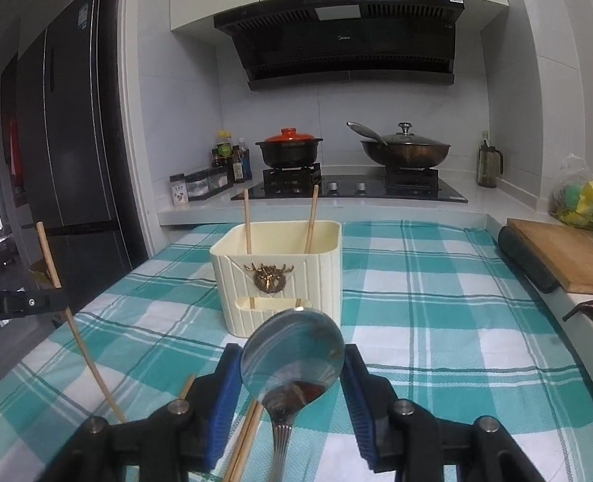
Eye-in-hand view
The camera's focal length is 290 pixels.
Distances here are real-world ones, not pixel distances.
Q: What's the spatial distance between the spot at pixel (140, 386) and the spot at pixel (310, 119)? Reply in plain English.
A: 124.1 cm or so.
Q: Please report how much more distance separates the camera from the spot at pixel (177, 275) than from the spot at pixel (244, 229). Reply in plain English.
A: Estimated 13.3 cm.
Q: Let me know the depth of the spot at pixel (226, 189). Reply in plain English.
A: Close to 117.8 cm.
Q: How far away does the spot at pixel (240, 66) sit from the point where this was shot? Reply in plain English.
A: Somewhere near 123.2 cm.
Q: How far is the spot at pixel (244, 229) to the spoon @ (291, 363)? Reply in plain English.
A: It's about 36.3 cm.
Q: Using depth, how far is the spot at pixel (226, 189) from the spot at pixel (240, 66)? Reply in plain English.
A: Best guess: 64.5 cm.
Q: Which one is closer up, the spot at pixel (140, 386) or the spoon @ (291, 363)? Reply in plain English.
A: The spoon @ (291, 363) is closer to the camera.
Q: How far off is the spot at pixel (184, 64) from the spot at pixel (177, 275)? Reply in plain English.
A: It comes to 93.8 cm.
